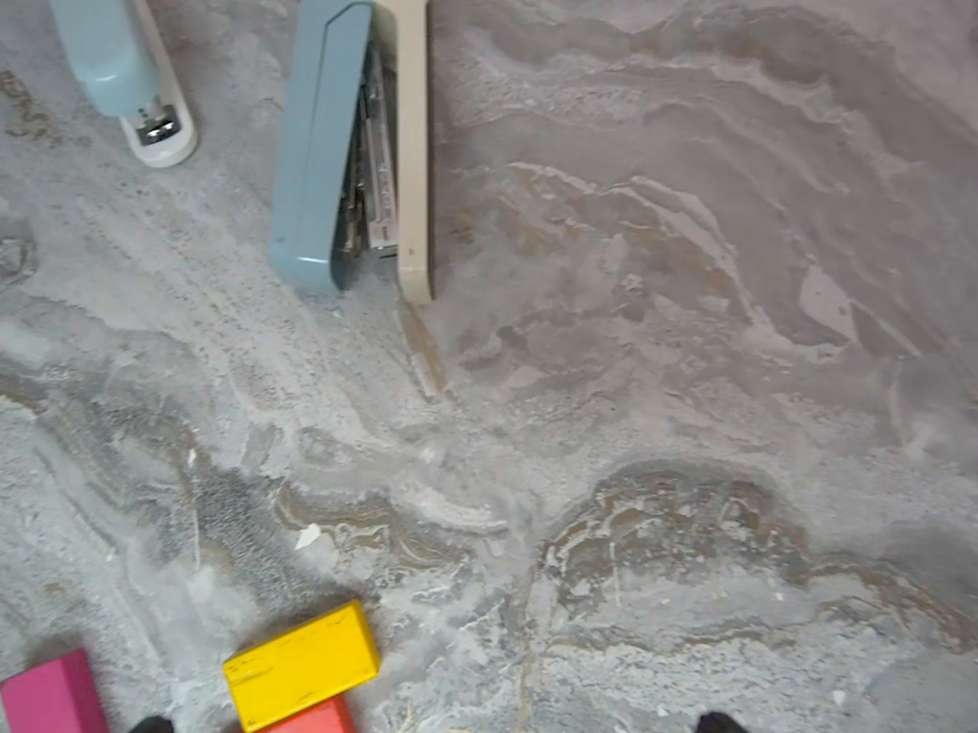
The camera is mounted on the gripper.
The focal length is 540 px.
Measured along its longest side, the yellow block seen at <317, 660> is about 6.0 centimeters.
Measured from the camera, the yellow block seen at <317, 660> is 21.9 centimeters away.
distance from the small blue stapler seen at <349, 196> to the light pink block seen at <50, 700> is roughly 22.8 centimeters
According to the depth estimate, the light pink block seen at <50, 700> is 21.9 centimeters from the camera.
